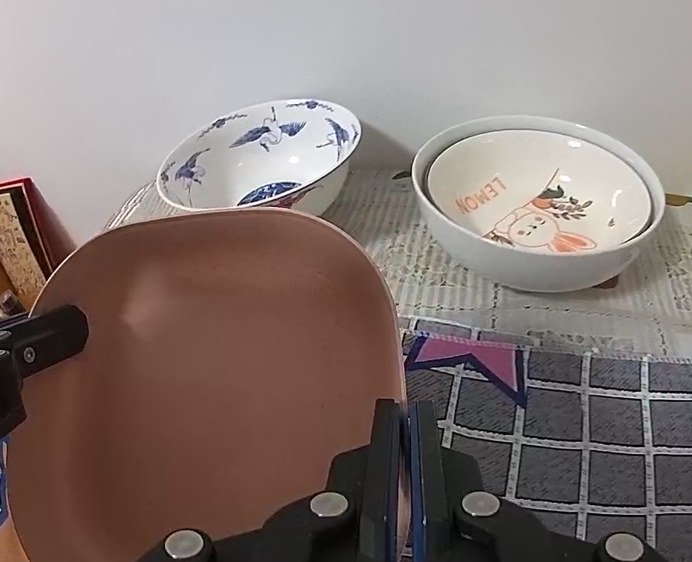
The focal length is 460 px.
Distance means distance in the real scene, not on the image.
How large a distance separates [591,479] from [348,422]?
0.166 m

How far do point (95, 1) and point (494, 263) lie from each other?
50.3 cm

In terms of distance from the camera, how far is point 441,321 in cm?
30.6

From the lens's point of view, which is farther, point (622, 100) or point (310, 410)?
point (622, 100)

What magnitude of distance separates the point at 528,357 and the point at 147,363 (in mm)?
224

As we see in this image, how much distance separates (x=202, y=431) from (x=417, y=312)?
200mm

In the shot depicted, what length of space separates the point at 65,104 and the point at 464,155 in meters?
0.517

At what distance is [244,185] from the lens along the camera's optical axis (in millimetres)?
448

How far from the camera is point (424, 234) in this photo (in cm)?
39.0

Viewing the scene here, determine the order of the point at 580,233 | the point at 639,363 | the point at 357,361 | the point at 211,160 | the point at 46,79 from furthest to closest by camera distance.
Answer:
the point at 46,79 > the point at 211,160 > the point at 580,233 > the point at 639,363 > the point at 357,361

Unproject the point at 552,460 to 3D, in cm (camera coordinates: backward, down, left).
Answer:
(-23.2, 10.4, -11.6)

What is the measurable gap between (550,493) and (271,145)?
395mm

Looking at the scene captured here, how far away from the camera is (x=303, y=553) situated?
6.3 centimetres

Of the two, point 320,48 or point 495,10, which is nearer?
point 495,10

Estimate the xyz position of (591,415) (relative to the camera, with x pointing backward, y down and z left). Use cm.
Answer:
(-24.4, 8.2, -14.8)

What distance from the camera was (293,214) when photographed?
159 mm

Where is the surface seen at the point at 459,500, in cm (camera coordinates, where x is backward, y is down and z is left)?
(-7.5, 3.9, -2.0)

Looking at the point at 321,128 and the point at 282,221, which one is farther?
the point at 321,128

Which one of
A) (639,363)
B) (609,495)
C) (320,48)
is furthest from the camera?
(320,48)

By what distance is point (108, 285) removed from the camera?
17.0 centimetres

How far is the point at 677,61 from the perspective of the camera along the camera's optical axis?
0.991ft

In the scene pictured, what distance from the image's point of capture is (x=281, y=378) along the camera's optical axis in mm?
165

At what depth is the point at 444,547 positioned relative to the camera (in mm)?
66
